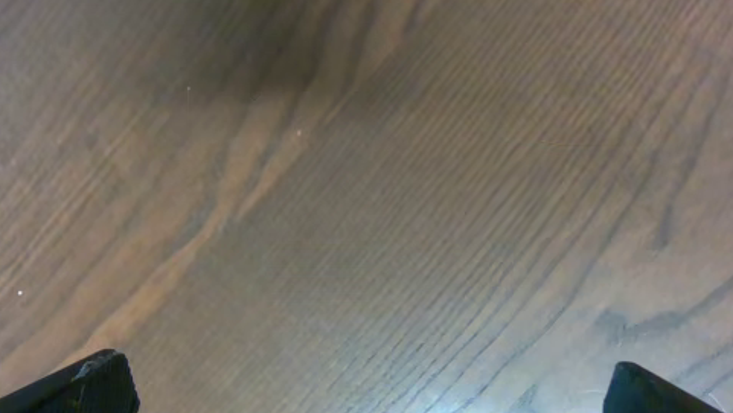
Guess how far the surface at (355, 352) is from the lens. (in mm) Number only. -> 275
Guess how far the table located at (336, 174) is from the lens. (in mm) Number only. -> 280
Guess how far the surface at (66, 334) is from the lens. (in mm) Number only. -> 292
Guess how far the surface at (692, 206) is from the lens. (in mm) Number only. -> 261
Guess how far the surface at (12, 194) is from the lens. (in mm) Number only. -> 298
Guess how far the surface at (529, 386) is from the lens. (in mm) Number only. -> 266
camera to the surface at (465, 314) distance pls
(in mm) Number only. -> 270
